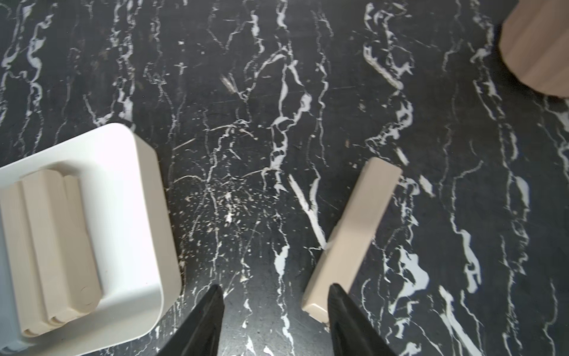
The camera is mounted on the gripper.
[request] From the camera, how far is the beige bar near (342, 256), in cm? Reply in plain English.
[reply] The distance between the lens and the beige bar near (342, 256) is 16.7 cm.
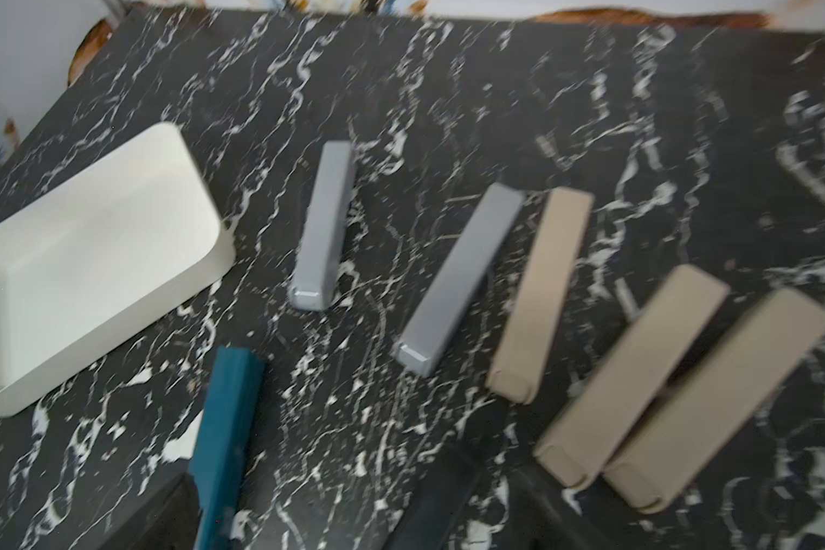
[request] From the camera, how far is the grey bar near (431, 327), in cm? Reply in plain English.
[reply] The distance between the lens and the grey bar near (431, 327) is 24.5 cm.
